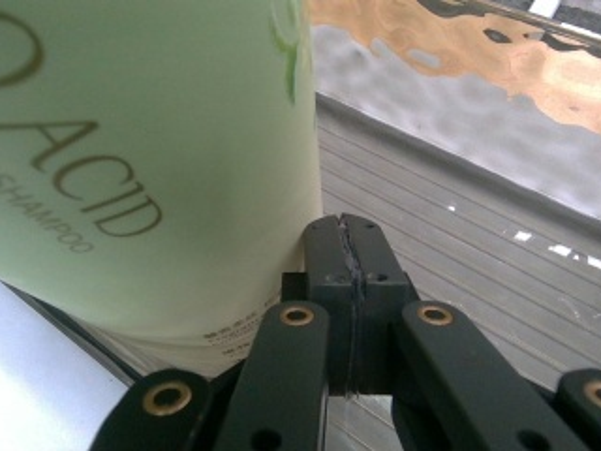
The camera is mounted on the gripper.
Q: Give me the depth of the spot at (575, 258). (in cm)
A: Its depth is about 16.8 cm.
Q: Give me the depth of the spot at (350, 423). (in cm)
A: Its depth is about 14.5 cm.
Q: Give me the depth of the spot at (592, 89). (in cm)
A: Its depth is about 13.5 cm.
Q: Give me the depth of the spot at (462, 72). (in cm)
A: Its depth is about 15.8 cm.
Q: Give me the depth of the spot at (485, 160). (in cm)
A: Its depth is about 18.7 cm.
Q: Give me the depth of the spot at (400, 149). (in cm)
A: Its depth is about 19.8 cm.
